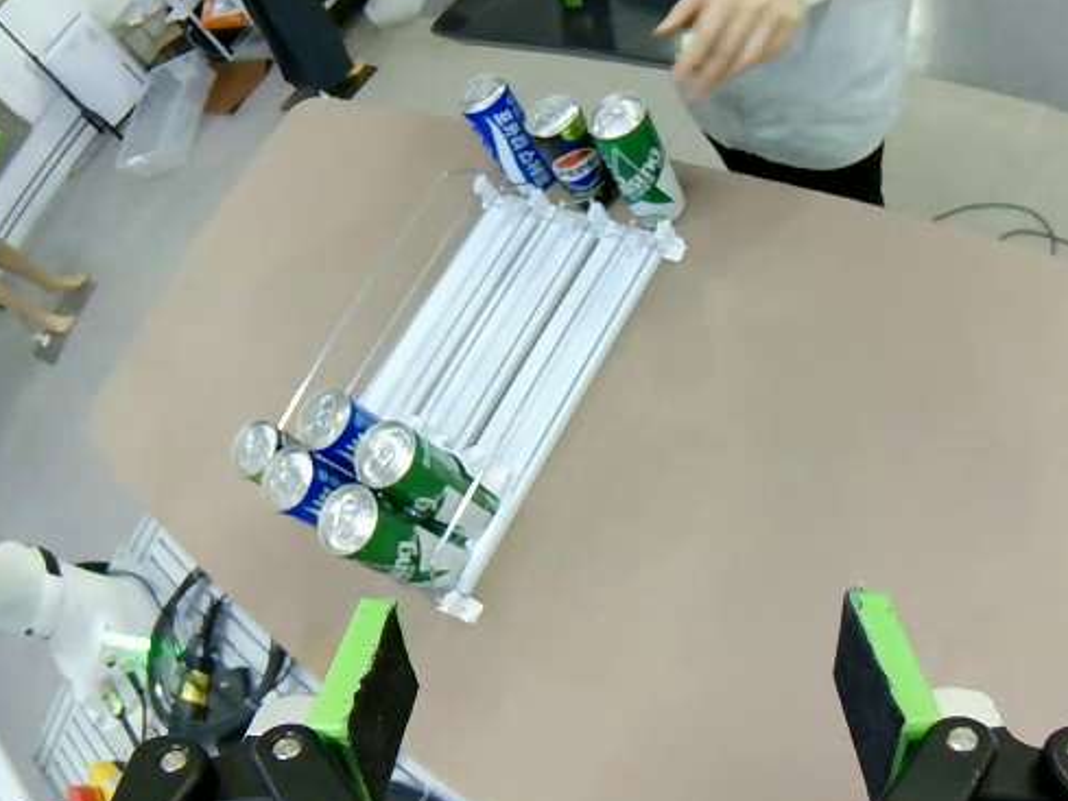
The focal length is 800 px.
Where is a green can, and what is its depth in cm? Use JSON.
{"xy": [623, 125], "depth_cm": 63.3}
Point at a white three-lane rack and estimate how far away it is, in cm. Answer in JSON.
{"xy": [531, 282], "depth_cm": 74.5}
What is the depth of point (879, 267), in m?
0.65
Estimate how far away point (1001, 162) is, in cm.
169.9
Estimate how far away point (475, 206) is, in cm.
83.0
